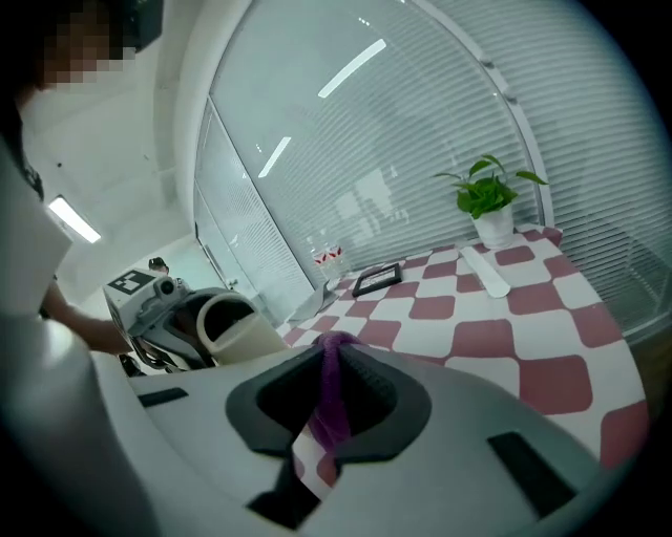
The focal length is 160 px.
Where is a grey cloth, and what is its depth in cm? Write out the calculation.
Pixel: (322, 297)
Opposite edges: (288, 323), (330, 291)
Size in pixels = √((330 - 288)² + (323 - 291)²) = 53 px
True size ≈ 20.0 cm
Distance = focal length × true size / size in pixels = 160 × 20.0 / 53 = 60.4 cm
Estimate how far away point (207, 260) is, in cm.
280.5
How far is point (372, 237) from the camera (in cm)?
62.1
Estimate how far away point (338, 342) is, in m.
0.107
